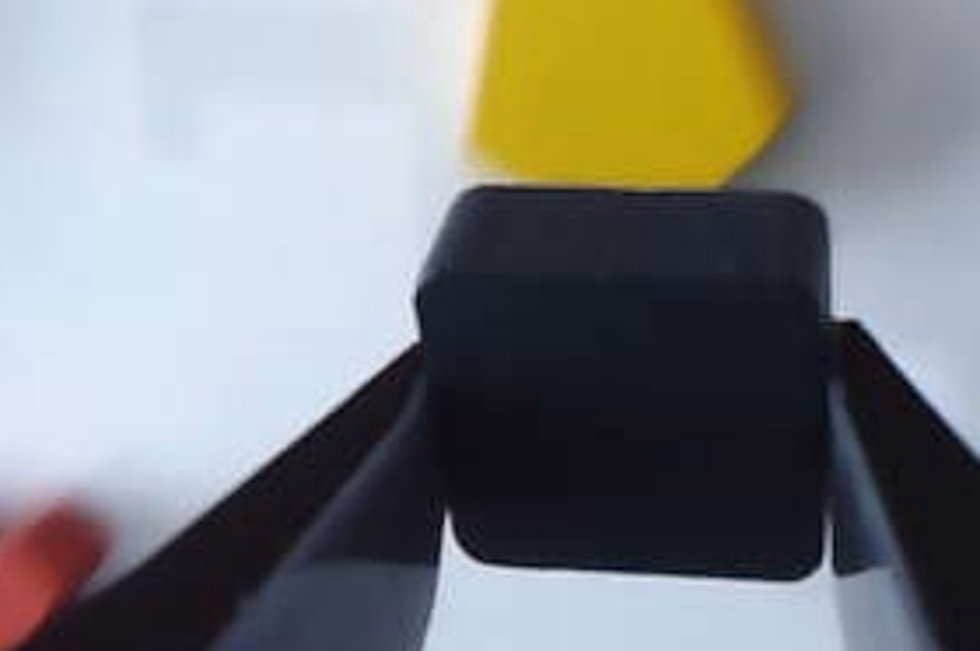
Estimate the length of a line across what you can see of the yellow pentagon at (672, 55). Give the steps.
Actual span ~ 3.0 cm
Edge pixels: (484, 55), (775, 55)
Apparent span = 775 - 484 = 291 px
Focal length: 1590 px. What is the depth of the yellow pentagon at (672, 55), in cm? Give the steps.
Depth = focal length * actual span / apparent span = 1590 * 3.0 / 291 = 16.4 cm
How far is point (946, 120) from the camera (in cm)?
17.8
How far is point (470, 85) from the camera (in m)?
0.183
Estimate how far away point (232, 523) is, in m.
0.091
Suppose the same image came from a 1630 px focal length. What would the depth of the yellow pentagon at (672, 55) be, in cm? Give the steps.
Depth = focal length * actual span / apparent span = 1630 * 3.0 / 291 = 16.8 cm
